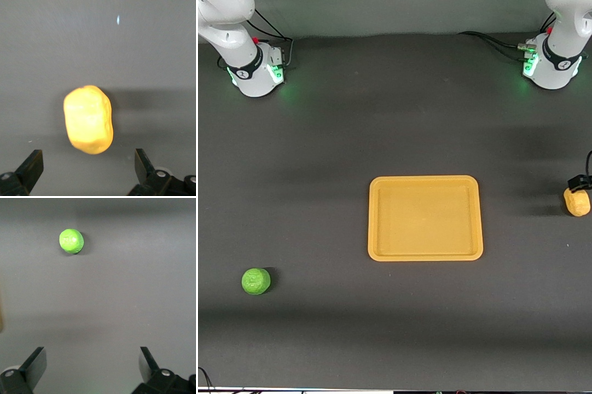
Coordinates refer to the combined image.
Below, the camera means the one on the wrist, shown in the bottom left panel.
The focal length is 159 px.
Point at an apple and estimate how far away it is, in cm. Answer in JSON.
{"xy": [71, 241], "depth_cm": 47.6}
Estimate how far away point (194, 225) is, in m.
0.52
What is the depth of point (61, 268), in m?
0.56
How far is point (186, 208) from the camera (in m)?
0.51
